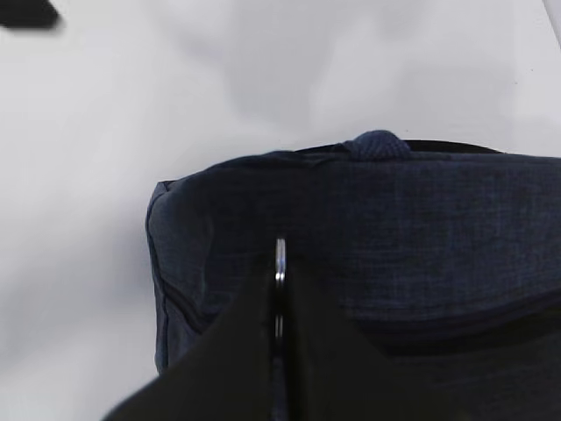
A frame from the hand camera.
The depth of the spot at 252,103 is 33.3cm.
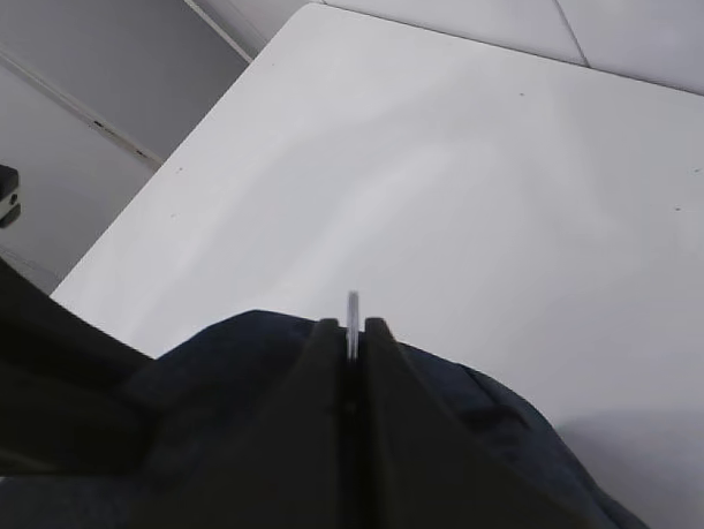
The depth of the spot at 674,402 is 24.1cm.
